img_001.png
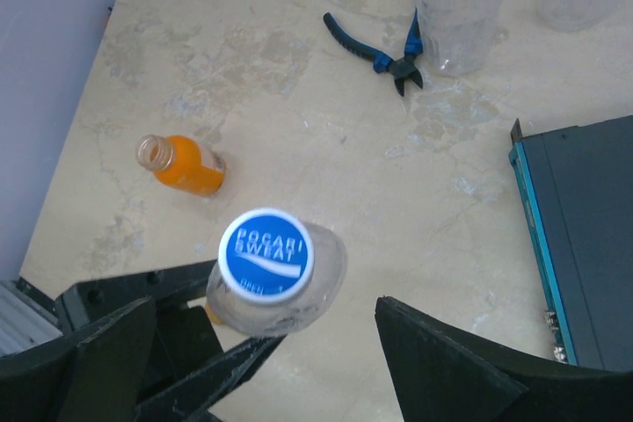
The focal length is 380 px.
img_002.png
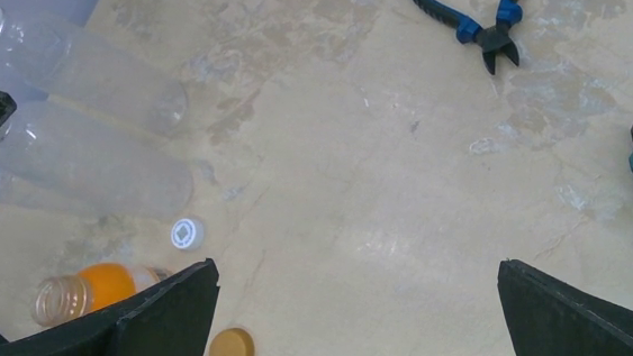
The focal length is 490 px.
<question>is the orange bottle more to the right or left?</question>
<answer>Left</answer>
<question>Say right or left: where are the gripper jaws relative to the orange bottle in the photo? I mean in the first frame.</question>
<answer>Right</answer>
